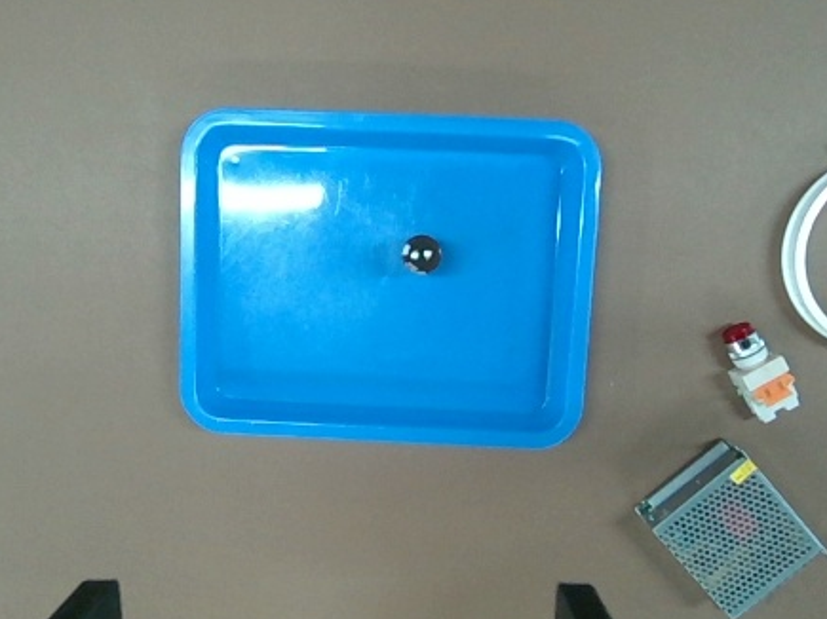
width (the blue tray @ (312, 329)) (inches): 13.3
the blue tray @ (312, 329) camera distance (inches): 24.9
